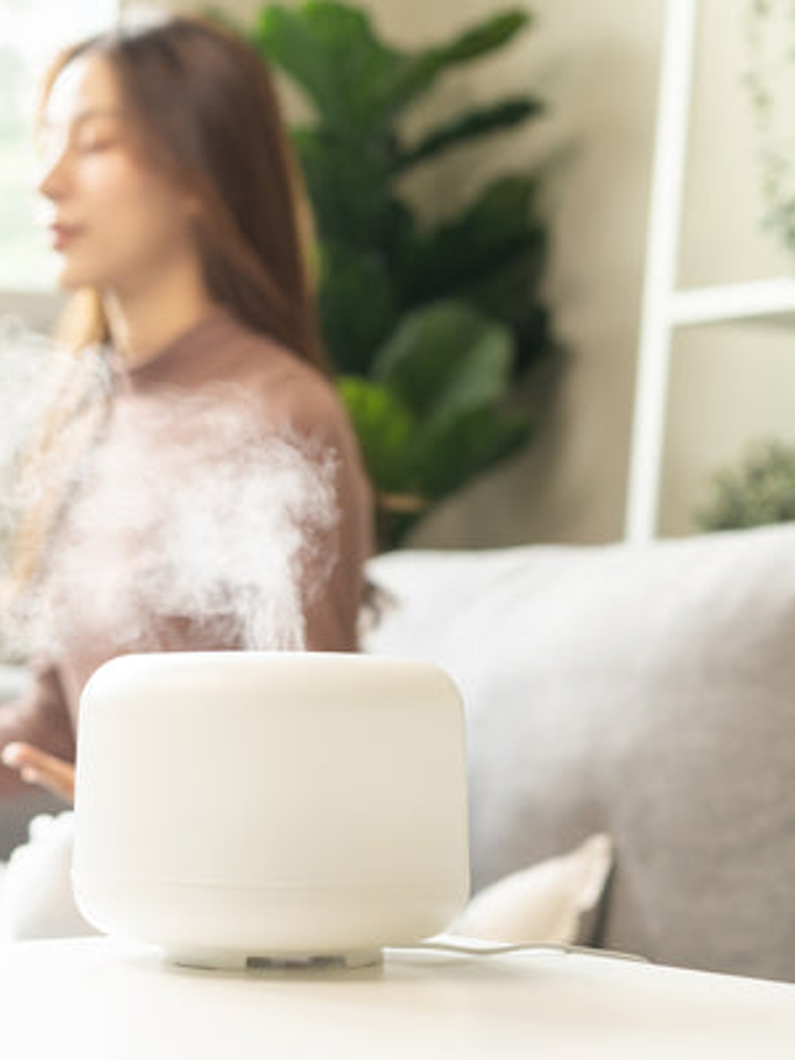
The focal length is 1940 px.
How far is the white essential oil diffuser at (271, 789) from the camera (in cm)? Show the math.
Edge pixels: (73, 809), (468, 809)
Real span ≈ 17.1 cm
Span in pixels = 468 - 73 = 395 px
Depth = focal length × real span / span in pixels = 1940 × 17.1 / 395 = 84.0 cm
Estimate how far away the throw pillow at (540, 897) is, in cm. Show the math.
Edge pixels: (447, 934), (612, 855)
Real span ≈ 15.6 cm
Span in pixels = √((612 - 447)² + (934 - 855)²) = 183 px
Depth = focal length × real span / span in pixels = 1940 × 15.6 / 183 = 165.4 cm
